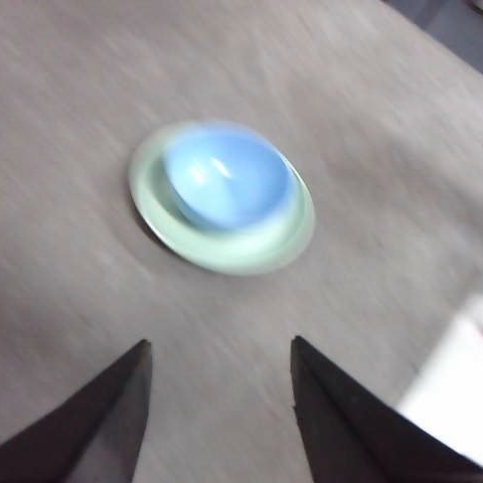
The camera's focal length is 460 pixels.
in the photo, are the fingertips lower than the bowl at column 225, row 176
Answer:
Yes.
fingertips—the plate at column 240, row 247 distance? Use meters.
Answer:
approx 0.368 meters
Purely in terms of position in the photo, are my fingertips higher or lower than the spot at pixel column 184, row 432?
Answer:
The fingertips are higher in the photo.
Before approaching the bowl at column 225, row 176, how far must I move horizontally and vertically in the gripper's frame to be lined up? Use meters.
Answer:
Aligning the claw with the bowl at column 225, row 176 in the gripper's frame takes 0.002 meters right and 0.043 meters down.
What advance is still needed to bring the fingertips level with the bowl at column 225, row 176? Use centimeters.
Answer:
Still 41.8 centimeters.
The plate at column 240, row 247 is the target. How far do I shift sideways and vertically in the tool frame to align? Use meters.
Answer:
Move the gripper 0.018 meters right and 0.105 meters down.
